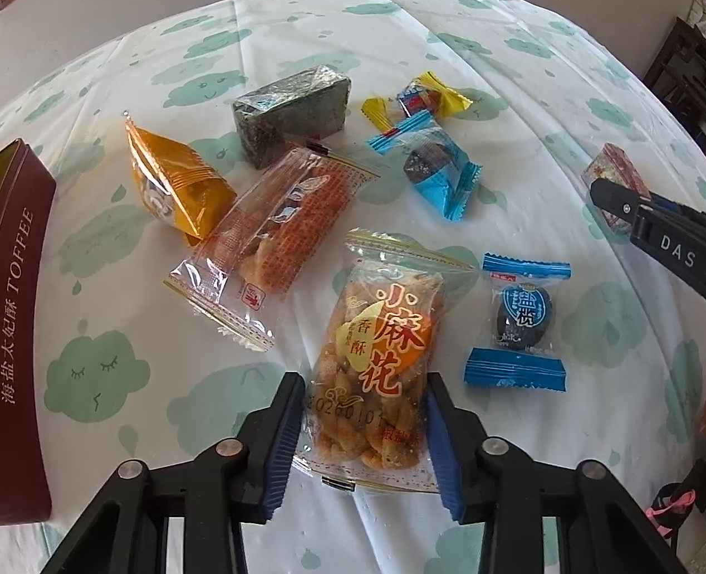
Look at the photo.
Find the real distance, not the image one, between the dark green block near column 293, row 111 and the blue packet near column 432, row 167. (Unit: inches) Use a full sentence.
The straight-line distance between the dark green block near column 293, row 111 and the blue packet near column 432, row 167 is 3.0 in.
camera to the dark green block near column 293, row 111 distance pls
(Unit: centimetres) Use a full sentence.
Measured from the camera, the dark green block near column 293, row 111 is 15.7 cm away.
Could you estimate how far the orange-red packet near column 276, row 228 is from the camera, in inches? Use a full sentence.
The distance from the camera to the orange-red packet near column 276, row 228 is 5.4 in.
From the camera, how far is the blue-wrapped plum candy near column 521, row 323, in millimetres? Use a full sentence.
From where the picture was taken, the blue-wrapped plum candy near column 521, row 323 is about 120 mm away.
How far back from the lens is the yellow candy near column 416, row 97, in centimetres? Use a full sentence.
From the viewpoint of this photo, the yellow candy near column 416, row 97 is 17.7 cm away.
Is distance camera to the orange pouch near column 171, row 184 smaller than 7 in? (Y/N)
Y
